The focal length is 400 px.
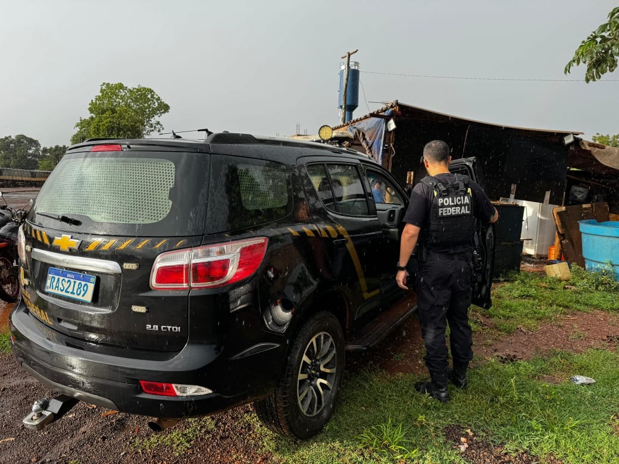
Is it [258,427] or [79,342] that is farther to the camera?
[258,427]

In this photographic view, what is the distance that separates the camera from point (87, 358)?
1.91 m

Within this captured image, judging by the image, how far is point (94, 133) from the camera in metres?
35.7

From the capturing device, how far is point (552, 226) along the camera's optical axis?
355 inches

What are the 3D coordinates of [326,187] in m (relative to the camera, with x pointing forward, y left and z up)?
(2.83, -0.12, 0.32)

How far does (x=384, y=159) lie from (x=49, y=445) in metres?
7.38

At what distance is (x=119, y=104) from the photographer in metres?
37.2

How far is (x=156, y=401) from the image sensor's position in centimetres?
182

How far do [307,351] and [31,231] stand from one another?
1.76m

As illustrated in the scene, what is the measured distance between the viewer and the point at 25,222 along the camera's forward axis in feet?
7.97

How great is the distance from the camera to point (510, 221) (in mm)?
6484

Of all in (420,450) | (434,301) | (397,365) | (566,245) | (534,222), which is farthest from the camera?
(534,222)

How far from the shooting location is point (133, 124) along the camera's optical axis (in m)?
36.0

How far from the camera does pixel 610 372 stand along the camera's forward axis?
3.37 metres

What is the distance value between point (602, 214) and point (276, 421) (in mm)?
8583

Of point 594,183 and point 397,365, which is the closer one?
point 397,365

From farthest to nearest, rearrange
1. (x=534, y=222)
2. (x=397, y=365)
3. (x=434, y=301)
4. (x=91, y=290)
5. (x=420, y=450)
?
(x=534, y=222)
(x=397, y=365)
(x=434, y=301)
(x=420, y=450)
(x=91, y=290)

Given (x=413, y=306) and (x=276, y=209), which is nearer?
(x=276, y=209)

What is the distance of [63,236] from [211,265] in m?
0.86

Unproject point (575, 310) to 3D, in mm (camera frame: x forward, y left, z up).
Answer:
(5270, -3537, -1042)

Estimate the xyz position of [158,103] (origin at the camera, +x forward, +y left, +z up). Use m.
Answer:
(38.91, 14.83, 12.66)

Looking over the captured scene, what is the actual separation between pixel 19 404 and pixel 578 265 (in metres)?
8.39

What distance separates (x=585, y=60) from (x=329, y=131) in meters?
4.66
